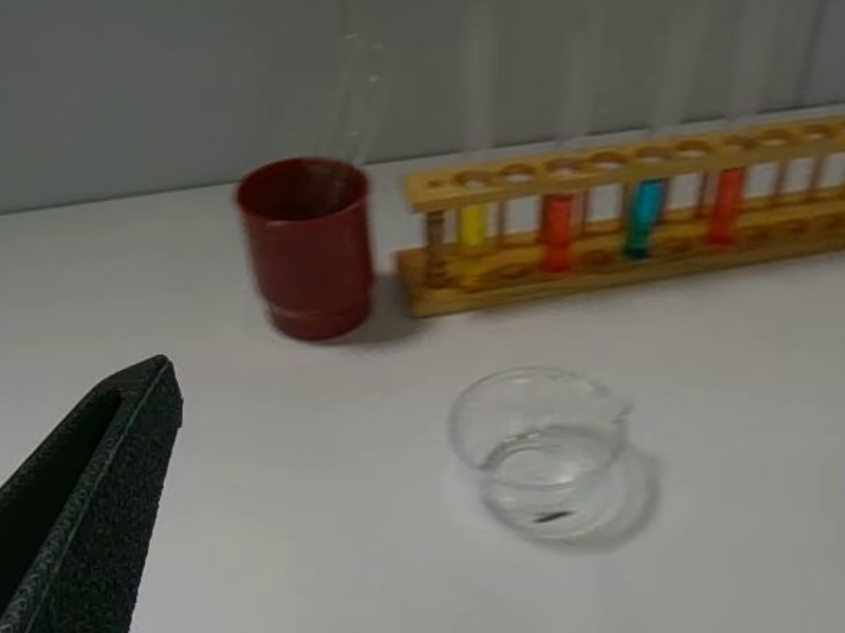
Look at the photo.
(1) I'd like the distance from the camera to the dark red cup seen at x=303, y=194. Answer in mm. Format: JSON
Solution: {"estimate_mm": 578}
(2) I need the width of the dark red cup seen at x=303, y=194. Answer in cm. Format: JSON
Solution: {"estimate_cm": 6.9}
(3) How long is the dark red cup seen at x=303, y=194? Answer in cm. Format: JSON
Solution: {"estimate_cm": 11.1}
